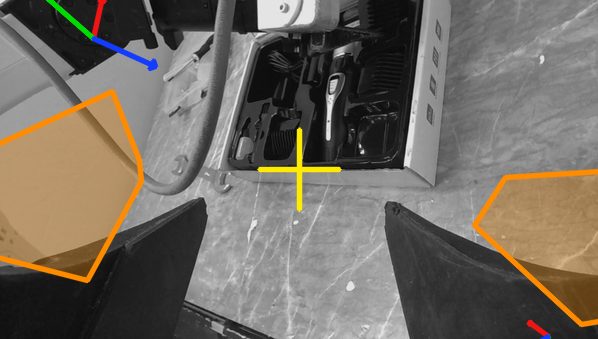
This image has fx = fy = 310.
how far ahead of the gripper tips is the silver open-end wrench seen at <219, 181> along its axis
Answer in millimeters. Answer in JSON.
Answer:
{"answer_mm": 231}
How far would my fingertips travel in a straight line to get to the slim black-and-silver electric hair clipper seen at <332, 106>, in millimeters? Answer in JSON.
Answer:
{"answer_mm": 199}
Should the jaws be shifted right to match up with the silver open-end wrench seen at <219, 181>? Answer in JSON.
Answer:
{"answer": false}
